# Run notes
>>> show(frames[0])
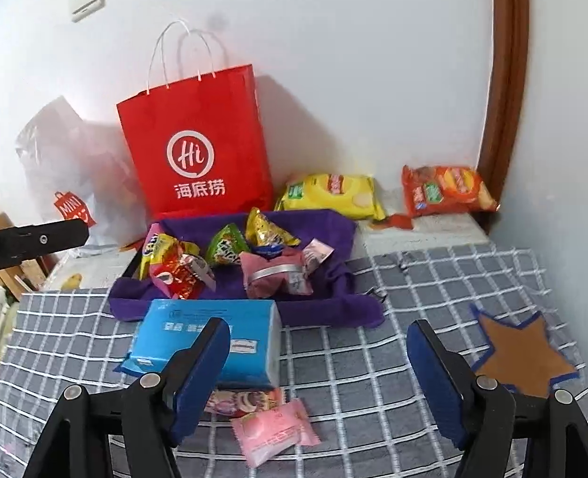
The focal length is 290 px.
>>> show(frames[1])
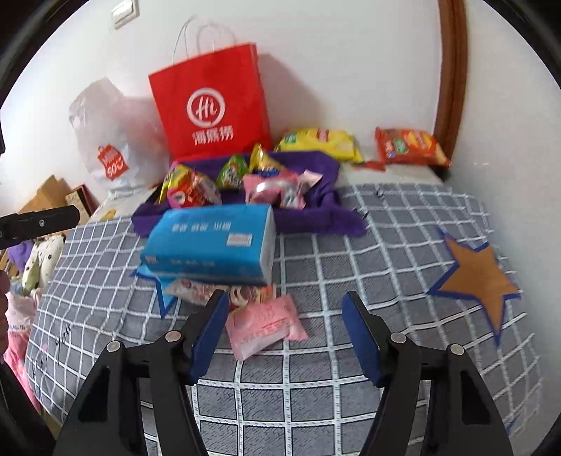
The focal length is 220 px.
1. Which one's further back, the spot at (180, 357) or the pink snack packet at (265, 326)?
the pink snack packet at (265, 326)
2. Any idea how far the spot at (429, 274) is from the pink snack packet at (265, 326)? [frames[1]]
20.0 cm
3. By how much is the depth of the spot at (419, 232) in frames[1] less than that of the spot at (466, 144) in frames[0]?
24.6 cm
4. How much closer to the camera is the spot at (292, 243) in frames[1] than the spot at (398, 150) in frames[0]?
25.5 cm
